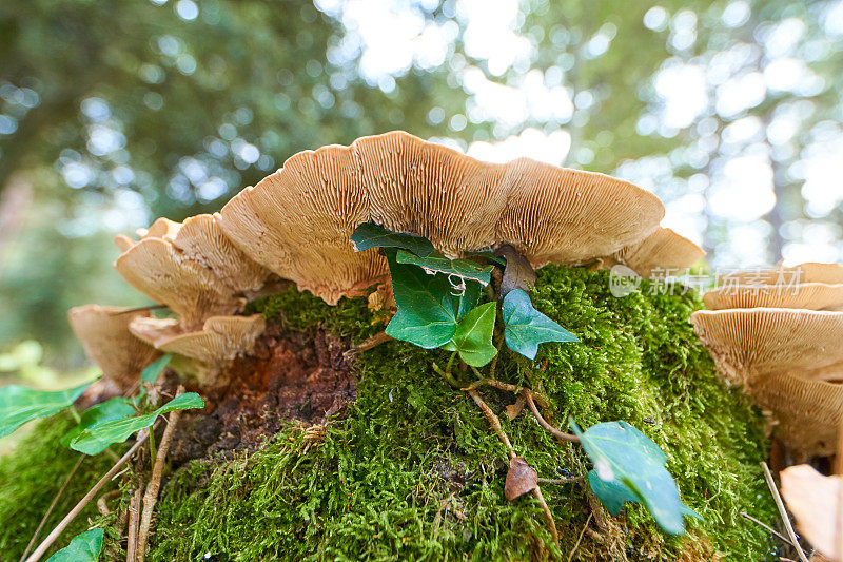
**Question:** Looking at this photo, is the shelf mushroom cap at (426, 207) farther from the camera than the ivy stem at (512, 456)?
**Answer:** yes

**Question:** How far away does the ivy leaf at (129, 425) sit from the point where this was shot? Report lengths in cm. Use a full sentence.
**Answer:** From where the picture was taken, the ivy leaf at (129, 425) is about 14.6 centimetres away.

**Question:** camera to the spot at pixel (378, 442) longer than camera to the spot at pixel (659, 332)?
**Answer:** no

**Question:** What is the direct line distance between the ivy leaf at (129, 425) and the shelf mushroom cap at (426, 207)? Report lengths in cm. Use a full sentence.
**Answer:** Going straight from the ivy leaf at (129, 425) to the shelf mushroom cap at (426, 207) covers 12.6 centimetres.

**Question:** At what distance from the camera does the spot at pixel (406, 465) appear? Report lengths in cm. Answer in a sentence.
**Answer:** The camera's distance to the spot at pixel (406, 465) comes out to 14.1 centimetres.

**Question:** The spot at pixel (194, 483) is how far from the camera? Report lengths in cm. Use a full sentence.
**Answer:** From the viewpoint of this photo, the spot at pixel (194, 483) is 16.5 centimetres away.

